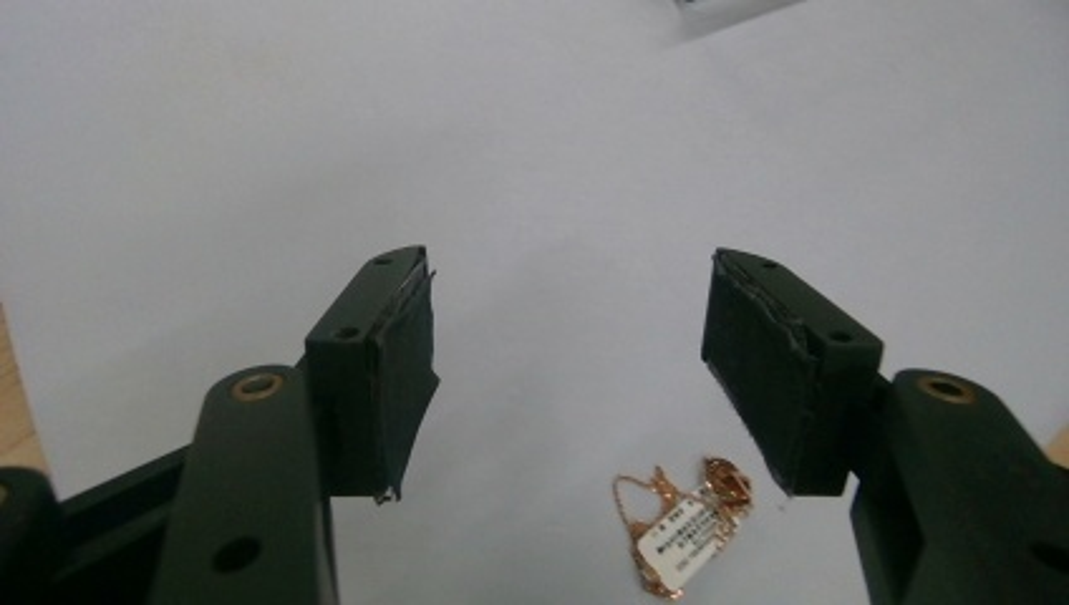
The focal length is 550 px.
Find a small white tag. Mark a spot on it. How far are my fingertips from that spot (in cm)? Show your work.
Where the fingertips would meet: at (558, 279), depth ≈ 10.8 cm
Small white tag: at (681, 545), depth ≈ 14.6 cm
Forward = object depth - fingertip depth = 14.6 - 10.8 = 3.8 cm
Right of the fingertips ≈ 3.5 cm
Down from the fingertips ≈ 7.0 cm
Distance = √(forward² + right² + down²) = √(3.8² + 3.5² + 7.0²) = 8.7 cm
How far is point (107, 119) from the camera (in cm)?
16.9
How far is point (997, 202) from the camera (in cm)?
23.7
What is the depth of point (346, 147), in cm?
18.2
